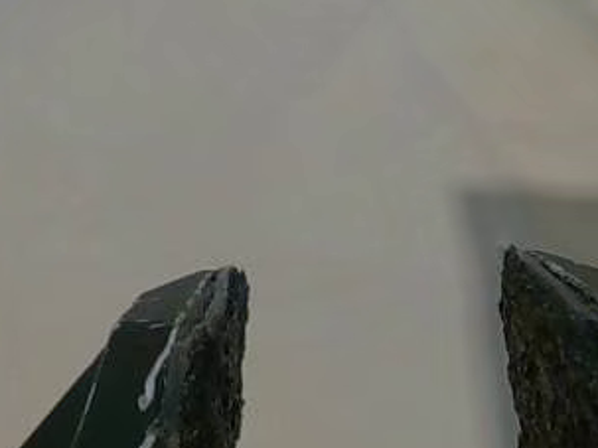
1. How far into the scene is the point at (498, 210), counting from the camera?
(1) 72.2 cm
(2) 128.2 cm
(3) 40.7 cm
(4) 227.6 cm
(3)
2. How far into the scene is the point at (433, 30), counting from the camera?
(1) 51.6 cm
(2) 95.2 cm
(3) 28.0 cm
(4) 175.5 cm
(1)
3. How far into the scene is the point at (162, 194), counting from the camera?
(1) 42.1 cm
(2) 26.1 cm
(1)
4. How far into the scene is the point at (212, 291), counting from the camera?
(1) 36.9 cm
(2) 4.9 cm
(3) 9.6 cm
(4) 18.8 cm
(3)
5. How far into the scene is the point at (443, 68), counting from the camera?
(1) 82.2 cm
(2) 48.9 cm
(2)
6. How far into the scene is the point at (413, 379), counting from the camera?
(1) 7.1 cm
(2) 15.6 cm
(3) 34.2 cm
(3)
